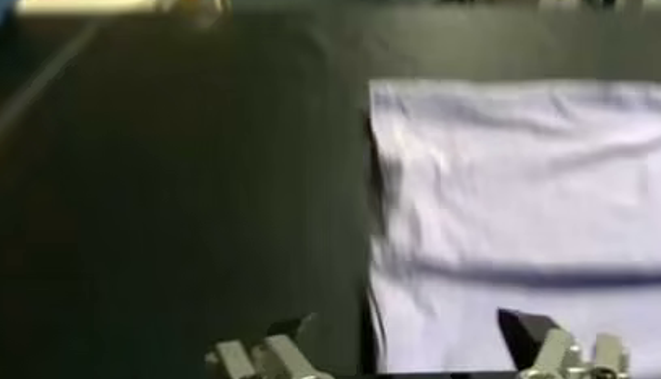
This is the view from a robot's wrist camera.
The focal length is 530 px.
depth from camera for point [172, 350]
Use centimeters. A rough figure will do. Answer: Roughly 29 cm.
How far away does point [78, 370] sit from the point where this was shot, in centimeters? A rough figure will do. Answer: 29 cm or so.
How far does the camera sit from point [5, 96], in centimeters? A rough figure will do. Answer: About 52 cm.
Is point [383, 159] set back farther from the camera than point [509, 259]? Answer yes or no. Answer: Yes.
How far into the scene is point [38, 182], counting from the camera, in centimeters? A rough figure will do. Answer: Approximately 42 cm.
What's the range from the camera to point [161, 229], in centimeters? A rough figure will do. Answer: 37 cm from the camera.
